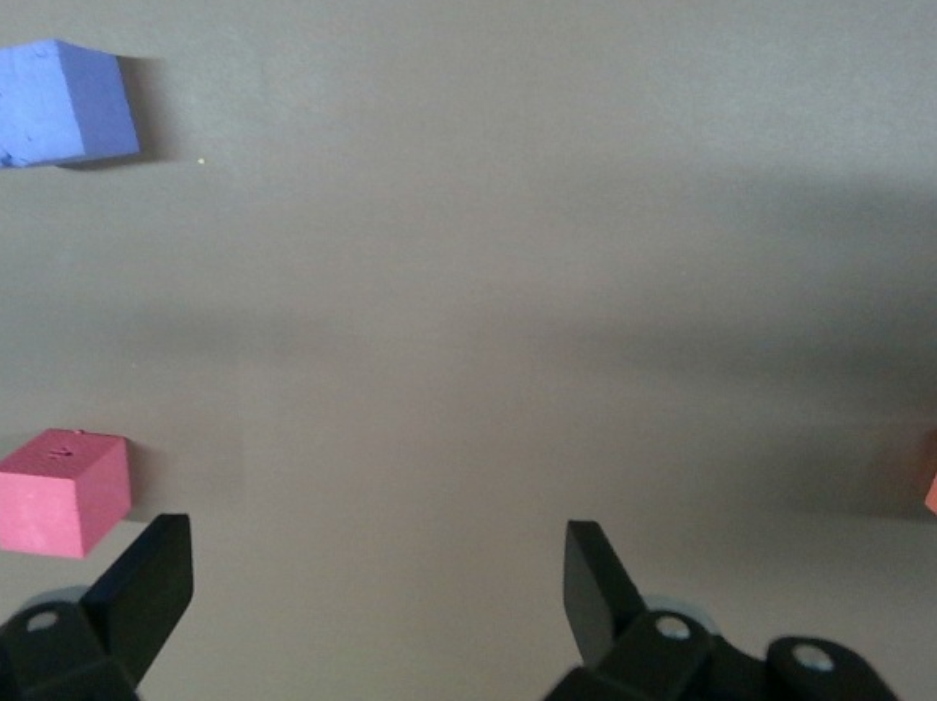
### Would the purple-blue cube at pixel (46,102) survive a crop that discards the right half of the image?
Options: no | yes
yes

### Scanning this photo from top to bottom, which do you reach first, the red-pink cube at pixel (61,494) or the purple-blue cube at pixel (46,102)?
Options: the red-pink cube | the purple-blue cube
the purple-blue cube

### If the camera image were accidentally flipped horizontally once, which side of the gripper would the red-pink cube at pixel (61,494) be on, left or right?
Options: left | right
right

